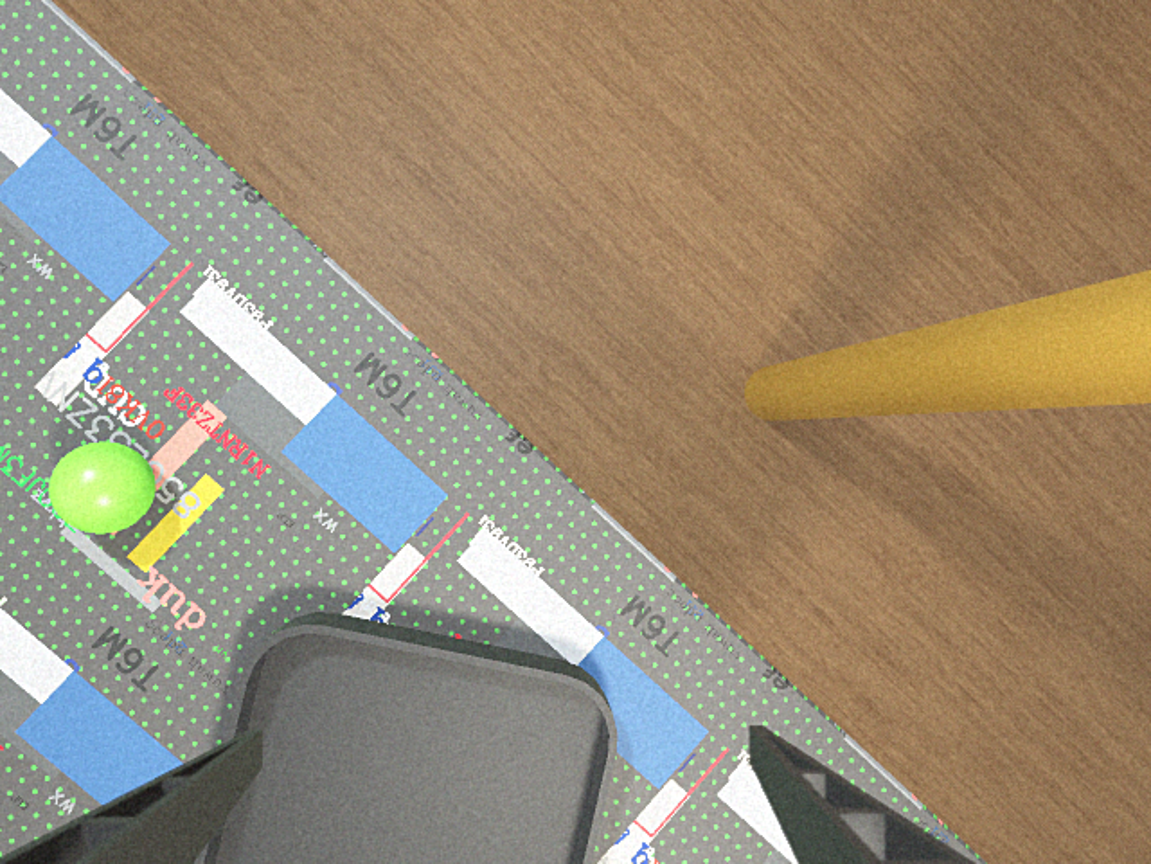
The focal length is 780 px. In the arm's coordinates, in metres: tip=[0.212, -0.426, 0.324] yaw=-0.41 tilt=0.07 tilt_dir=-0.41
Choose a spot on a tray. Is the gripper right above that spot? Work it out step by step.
Tray: at (414, 751)
Where the gripper would land: (504, 554)
Gap right in the image ≈ -0.045 m
Gap up in the image ≈ -0.099 m
Image right, in the arm's axes = (cos(yaw), sin(yaw)) = (cos(-0.41), sin(-0.41)) = (0.917, -0.399)
Image up, in the arm's axes = (-sin(yaw), cos(yaw)) = (0.399, 0.917)
Move = gap right × image right + gap up × image up = -0.045 × (0.917, -0.399) + (-0.099) × (0.399, 0.917) = (-0.081, -0.073) m
Goal = tip + move = (0.212, -0.426) + (-0.081, -0.073) = (0.131, -0.499) m
Distance to move = √((-0.081)² + (-0.073)²) = 0.109 m
Lined up (within 0.02 m)? 0.109 ≥ 0.02, so no
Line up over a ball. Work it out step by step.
Ball: at (101, 486)
Where the gripper would land: (504, 554)
Gap right in the image ≈ -0.179 m
Gap up in the image ≈ 0.039 m
Image right, in the arm's axes = (cos(yaw), sin(yaw)) = (cos(-0.41), sin(-0.41)) = (0.917, -0.399)
Image up, in the arm's axes = (-sin(yaw), cos(yaw)) = (0.399, 0.917)
Move = gap right × image right + gap up × image up = -0.179 × (0.917, -0.399) + 0.039 × (0.399, 0.917) = (-0.149, 0.107) m
Goal = tip + move = (0.212, -0.426) + (-0.149, 0.107) = (0.063, -0.319) m
Distance to move = √((-0.149)² + 0.107²) = 0.183 m
Lined up before the move (within 0.02 m)? 0.183 ≥ 0.02, so no
